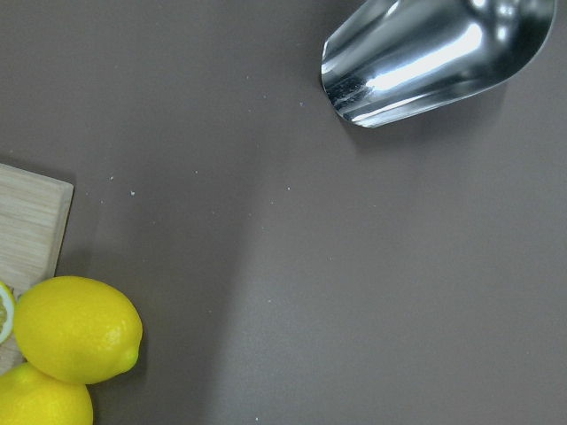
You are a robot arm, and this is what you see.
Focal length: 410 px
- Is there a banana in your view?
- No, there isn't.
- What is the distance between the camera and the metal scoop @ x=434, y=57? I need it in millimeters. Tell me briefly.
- The metal scoop @ x=434, y=57 sits about 275 mm away.
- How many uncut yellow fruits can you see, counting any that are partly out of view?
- Two
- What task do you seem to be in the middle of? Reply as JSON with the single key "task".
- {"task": "handling a metal scoop over a table"}
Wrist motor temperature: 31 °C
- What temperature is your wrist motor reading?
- My wrist motor is reading 31 °C.
